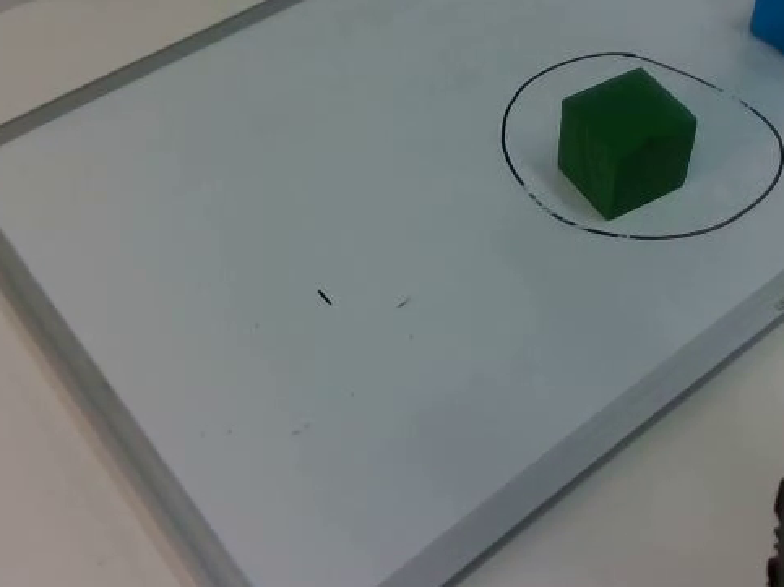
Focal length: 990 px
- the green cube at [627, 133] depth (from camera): 0.50 m
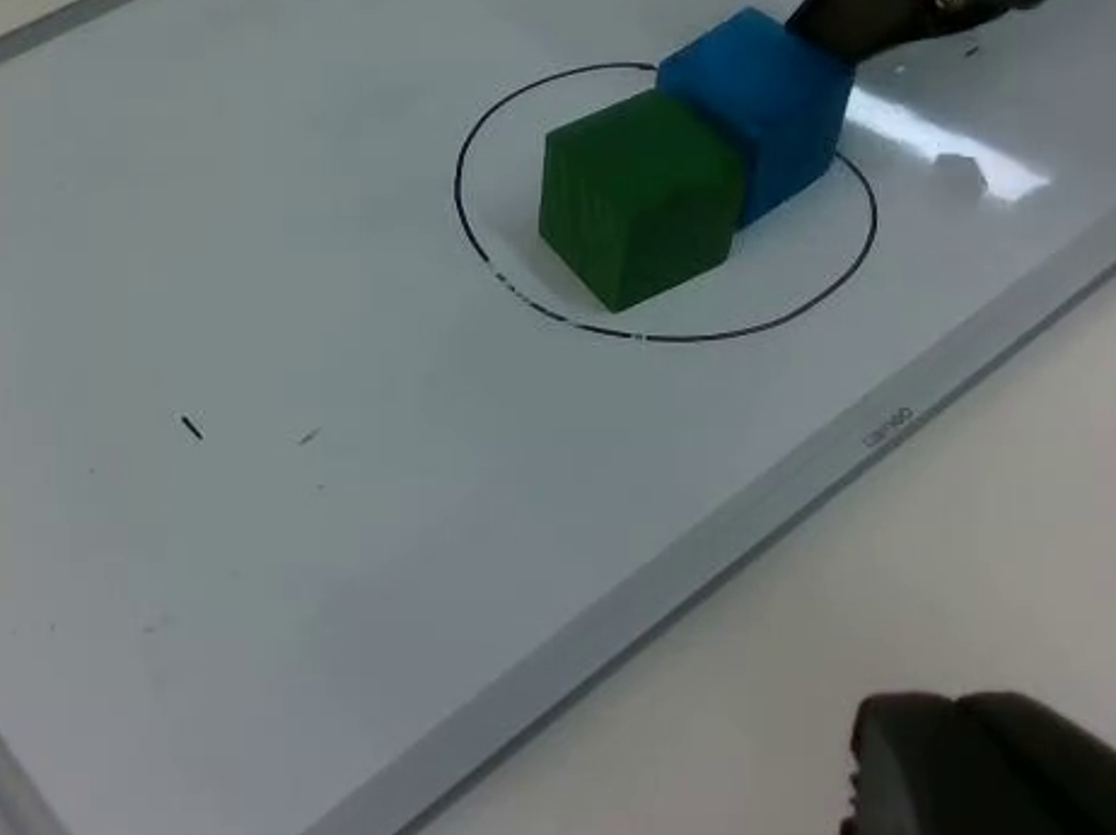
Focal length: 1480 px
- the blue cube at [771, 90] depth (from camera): 0.52 m
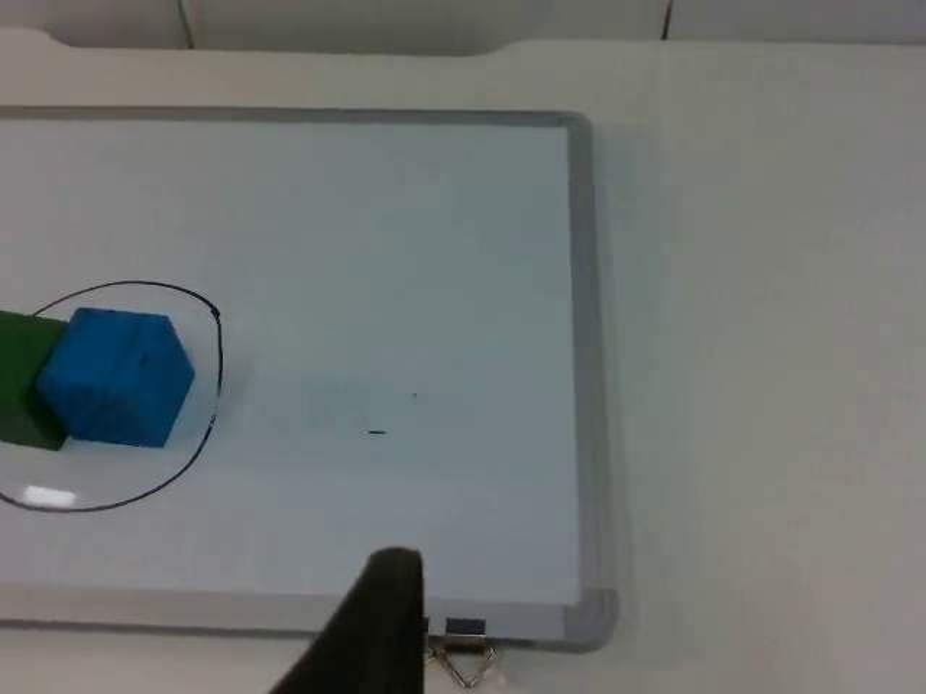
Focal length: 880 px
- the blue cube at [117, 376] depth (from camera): 0.43 m
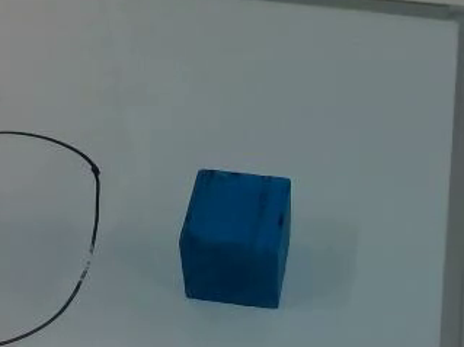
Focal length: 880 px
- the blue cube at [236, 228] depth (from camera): 0.44 m
